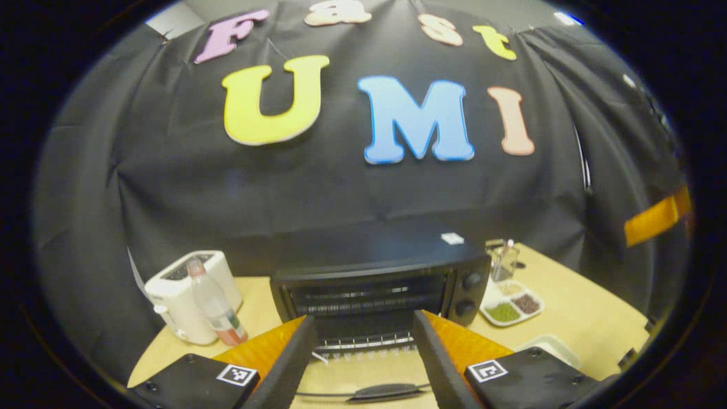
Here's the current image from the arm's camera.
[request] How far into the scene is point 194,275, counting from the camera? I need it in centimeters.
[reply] 27.3
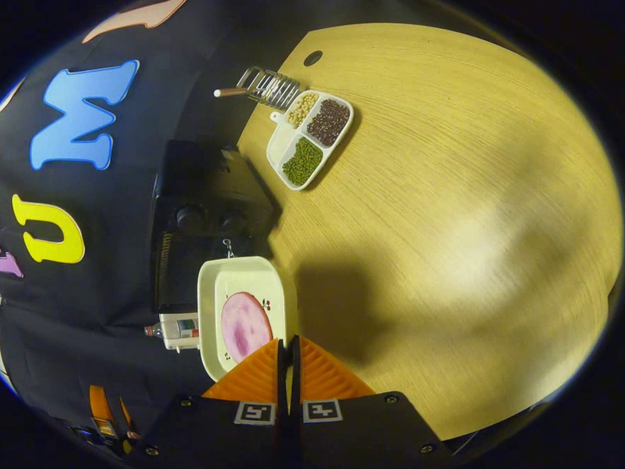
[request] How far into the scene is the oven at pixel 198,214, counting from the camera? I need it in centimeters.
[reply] 26.6
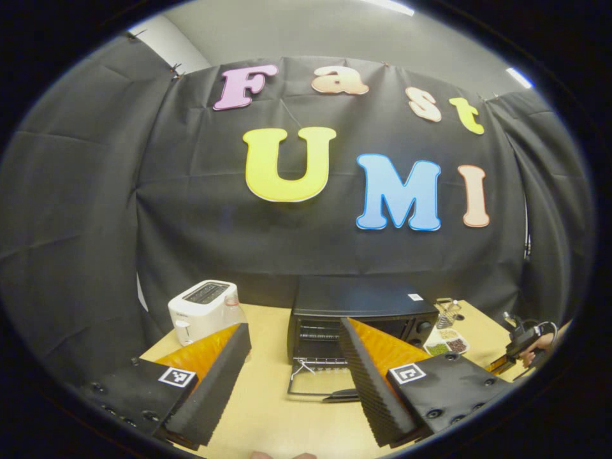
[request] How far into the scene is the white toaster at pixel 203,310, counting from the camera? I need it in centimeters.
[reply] 42.2
